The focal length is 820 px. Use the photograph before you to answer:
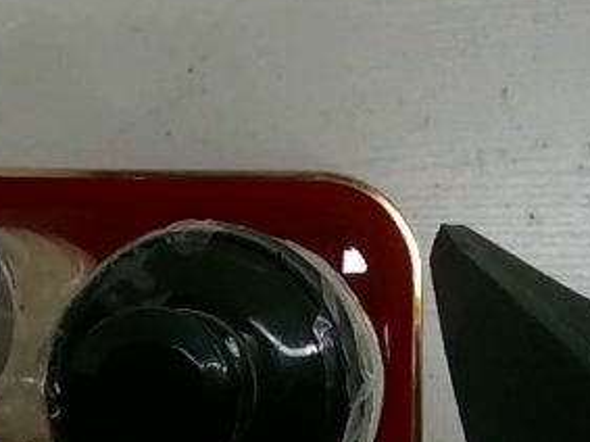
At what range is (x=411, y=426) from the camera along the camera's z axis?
232 mm

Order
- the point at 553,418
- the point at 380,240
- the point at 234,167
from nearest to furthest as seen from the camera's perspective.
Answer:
the point at 553,418, the point at 380,240, the point at 234,167

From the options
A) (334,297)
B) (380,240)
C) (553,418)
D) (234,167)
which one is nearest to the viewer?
(553,418)

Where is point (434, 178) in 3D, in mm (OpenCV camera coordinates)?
(43, -14, 260)

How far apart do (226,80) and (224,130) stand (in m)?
0.017

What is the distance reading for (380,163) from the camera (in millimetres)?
262

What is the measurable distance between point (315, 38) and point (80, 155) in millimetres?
88

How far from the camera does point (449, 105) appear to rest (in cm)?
26.3

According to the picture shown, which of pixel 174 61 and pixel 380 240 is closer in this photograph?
pixel 380 240

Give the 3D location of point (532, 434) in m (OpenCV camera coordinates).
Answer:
(0.029, 0.026, 0.104)

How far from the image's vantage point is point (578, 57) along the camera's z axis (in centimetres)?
26.3

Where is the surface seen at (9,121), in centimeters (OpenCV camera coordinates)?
(-9.8, -3.4, 27.4)

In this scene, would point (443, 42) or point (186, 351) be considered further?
point (443, 42)

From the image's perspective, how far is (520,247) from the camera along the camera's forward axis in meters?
0.254

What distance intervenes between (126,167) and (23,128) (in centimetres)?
4.0

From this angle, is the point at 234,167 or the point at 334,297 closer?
the point at 334,297

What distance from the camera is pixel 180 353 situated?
10.9 centimetres

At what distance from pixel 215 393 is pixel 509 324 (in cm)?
3.9

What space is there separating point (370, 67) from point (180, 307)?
0.159 metres

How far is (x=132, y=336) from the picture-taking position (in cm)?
11.0

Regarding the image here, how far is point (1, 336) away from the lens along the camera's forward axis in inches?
6.70

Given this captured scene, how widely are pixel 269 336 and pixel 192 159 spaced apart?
145 millimetres

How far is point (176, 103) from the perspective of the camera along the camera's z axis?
0.888 ft
